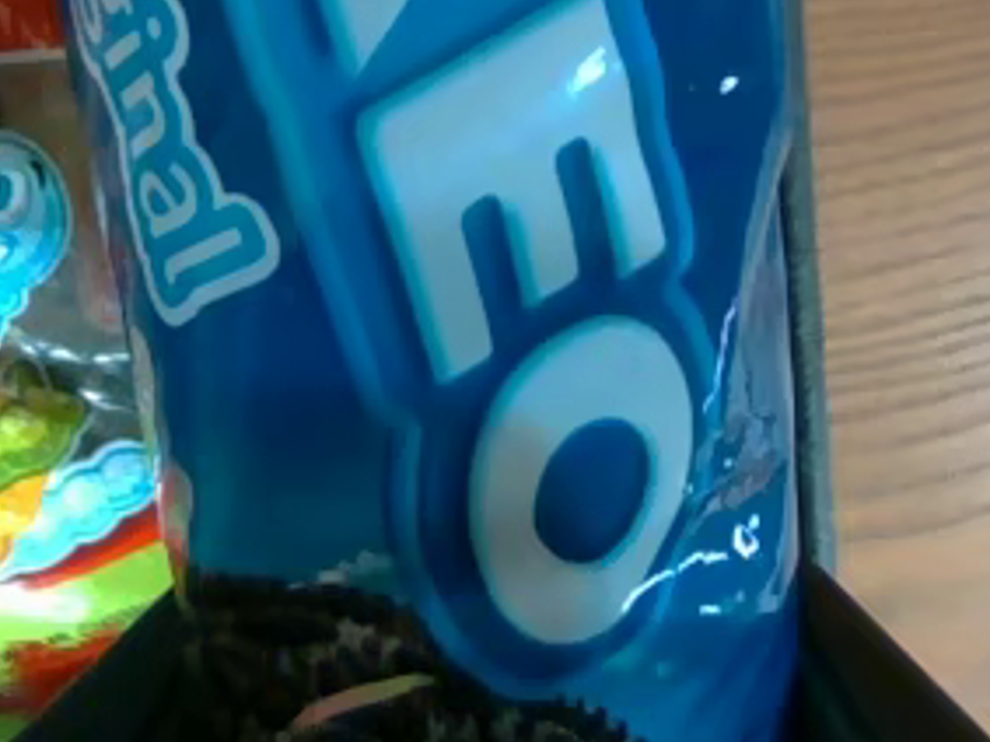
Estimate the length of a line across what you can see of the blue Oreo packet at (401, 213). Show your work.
True span ~ 3.8 cm
Edge pixels: (103, 226), (774, 199)
Span in pixels = sqrt((774 - 103)**2 + (226 - 199)**2) = 672 px
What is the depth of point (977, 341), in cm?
22.8
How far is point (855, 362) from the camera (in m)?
0.217
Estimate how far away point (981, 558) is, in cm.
23.9
